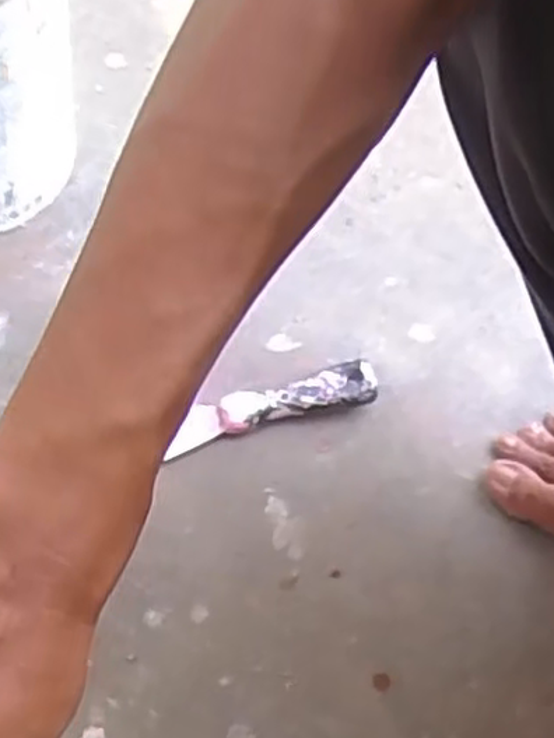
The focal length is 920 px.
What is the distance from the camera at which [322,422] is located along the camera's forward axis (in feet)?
1.936

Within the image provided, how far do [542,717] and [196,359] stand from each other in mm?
357

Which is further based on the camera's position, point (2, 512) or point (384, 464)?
point (384, 464)

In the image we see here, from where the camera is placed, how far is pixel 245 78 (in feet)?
0.856

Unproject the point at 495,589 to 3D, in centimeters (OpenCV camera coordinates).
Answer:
(12.9, 13.1, 55.0)

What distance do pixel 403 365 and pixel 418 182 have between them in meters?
0.159

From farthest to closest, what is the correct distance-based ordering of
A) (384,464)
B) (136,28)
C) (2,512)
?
(136,28) → (384,464) → (2,512)

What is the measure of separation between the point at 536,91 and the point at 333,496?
0.311 metres

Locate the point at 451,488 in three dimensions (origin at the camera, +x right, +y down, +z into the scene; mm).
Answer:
(108, 75, 581)

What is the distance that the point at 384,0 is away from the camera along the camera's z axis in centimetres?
26.2

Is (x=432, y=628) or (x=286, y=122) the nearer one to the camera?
(x=286, y=122)

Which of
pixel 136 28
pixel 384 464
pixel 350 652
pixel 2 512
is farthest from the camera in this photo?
pixel 136 28

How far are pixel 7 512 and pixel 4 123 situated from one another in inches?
14.66

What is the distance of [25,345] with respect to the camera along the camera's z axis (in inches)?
23.34

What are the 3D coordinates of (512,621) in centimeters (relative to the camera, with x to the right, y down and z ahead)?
(13.7, 14.7, 54.0)

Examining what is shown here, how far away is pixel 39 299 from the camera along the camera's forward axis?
24.29 inches

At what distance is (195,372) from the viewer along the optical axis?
10.56 inches

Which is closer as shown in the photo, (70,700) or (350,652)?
(70,700)

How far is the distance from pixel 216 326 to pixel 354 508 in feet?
1.039

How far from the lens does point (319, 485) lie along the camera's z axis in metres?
0.570

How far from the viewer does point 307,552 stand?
545mm

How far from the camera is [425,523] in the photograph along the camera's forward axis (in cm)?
56.6

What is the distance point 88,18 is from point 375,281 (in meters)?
0.322
